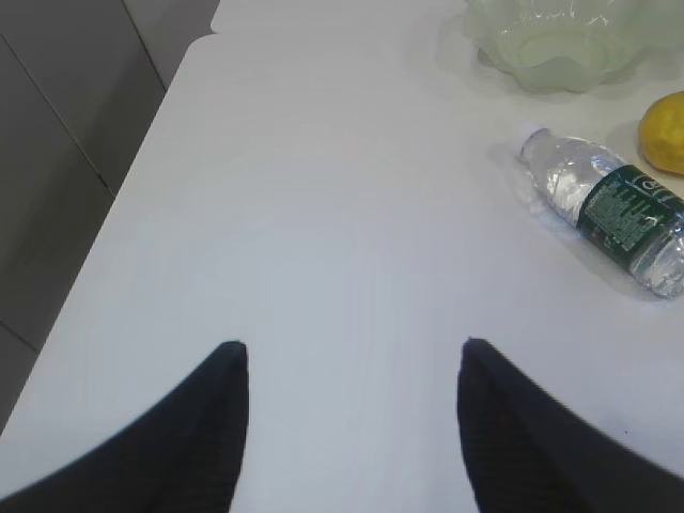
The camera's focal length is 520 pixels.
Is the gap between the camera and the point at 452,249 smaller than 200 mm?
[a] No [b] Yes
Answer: a
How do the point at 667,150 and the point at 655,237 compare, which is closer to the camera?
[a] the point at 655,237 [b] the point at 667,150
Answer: a
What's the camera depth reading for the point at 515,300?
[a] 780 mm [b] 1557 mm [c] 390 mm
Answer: c
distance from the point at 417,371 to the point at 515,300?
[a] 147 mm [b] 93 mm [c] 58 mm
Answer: b
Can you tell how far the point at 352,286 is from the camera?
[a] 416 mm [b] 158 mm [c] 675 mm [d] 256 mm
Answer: a
